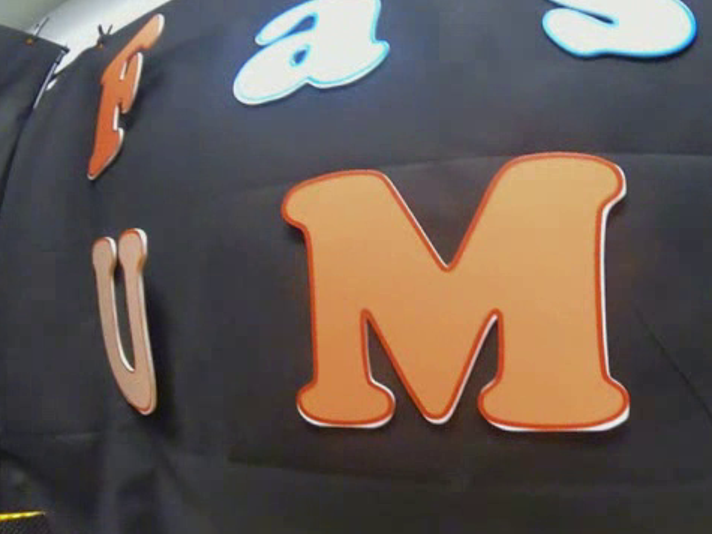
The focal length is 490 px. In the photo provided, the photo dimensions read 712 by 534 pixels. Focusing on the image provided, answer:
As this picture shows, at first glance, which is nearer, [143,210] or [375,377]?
[375,377]

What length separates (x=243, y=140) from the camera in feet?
1.977

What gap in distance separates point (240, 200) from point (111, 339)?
0.336 m

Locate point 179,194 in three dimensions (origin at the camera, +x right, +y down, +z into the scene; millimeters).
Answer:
(-249, -125, 640)

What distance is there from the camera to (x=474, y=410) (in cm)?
45.4

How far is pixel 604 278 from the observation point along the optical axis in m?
0.415

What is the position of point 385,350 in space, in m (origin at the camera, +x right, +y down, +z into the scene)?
(0.031, 0.098, 0.493)

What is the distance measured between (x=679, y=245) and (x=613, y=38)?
0.288 metres

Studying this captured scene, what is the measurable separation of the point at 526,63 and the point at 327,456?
22.04 inches

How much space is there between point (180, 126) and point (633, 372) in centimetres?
69.1

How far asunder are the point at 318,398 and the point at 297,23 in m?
0.579

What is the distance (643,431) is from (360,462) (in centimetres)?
31.9

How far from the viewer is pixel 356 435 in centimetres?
50.8

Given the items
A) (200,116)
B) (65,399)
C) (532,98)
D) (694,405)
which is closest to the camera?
(694,405)

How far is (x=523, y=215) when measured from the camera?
17.63 inches

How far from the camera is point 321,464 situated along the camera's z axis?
20.73 inches

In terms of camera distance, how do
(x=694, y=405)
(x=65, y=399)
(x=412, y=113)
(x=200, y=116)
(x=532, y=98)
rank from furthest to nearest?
(x=65, y=399) → (x=200, y=116) → (x=412, y=113) → (x=532, y=98) → (x=694, y=405)

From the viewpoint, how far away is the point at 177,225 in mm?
635

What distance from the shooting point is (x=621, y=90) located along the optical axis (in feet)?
1.406

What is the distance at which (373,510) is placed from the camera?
0.501 metres

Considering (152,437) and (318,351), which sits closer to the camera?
(318,351)

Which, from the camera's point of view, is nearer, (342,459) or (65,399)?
(342,459)

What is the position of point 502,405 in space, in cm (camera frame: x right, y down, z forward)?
(14.5, 15.6, 44.1)
